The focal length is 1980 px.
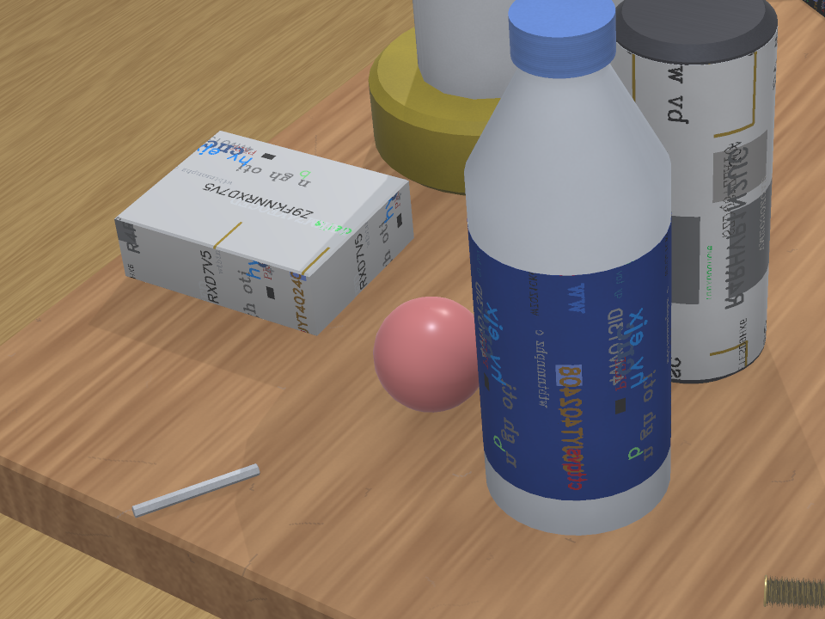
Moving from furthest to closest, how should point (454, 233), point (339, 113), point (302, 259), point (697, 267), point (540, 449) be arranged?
point (339, 113) > point (454, 233) > point (302, 259) > point (697, 267) > point (540, 449)

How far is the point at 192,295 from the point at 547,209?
22.7 centimetres

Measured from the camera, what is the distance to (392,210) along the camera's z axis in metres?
0.750

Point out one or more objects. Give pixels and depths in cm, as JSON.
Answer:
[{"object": "ball", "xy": [428, 354], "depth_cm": 66.0}, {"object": "can", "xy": [716, 166], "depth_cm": 63.0}]

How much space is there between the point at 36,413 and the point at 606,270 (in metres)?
0.236

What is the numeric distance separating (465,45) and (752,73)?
0.592ft

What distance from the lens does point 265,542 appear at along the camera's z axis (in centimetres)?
63.9

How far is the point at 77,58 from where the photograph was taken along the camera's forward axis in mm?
2489

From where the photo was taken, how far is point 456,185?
787 millimetres

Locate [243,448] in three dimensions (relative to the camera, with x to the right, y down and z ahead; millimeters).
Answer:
(-58, 48, 678)

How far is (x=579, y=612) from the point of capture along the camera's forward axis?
60.4 centimetres

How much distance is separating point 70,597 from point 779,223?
1083 mm

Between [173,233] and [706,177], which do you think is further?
[173,233]

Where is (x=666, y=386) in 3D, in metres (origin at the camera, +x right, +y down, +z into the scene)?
(0.079, 0.024, 0.618)

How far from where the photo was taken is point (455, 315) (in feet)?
2.188

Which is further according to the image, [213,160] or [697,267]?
[213,160]

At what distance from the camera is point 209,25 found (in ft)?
8.309

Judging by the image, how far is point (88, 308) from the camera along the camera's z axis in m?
0.751
